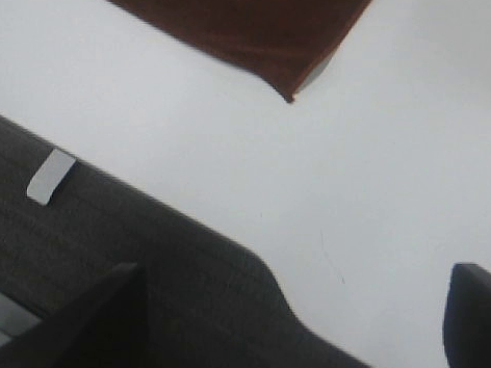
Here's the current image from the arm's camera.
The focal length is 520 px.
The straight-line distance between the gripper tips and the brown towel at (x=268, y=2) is 32 centimetres.
